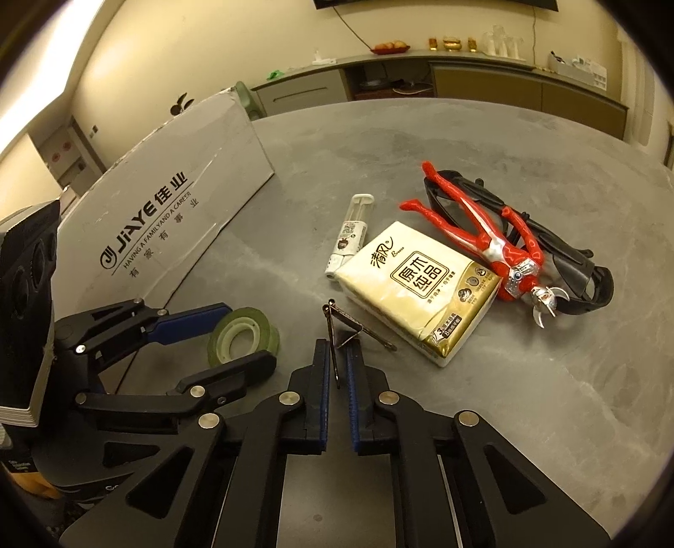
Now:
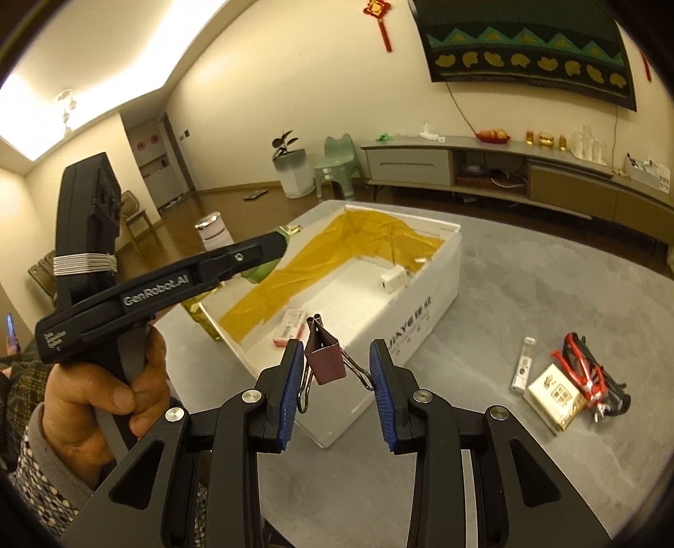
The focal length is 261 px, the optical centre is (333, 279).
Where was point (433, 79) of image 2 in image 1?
[318, 6]
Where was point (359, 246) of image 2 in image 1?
hidden
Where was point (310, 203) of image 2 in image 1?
hidden
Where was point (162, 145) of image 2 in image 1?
[75, 149]
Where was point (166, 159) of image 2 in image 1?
[82, 162]
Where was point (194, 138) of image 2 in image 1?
[103, 131]
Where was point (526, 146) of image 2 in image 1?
[429, 52]
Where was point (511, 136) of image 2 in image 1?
[411, 45]
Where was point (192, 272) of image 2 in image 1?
moved
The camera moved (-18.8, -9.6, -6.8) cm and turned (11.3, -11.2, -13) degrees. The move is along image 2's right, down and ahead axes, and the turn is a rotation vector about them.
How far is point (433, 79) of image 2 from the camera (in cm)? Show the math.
Match in image 1: (318, 6)
Lens distortion: too large to triangulate
Depth ≈ 120.2 cm
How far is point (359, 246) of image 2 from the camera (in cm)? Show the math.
Match in image 1: hidden, so can't triangulate
Depth ≈ 50.2 cm
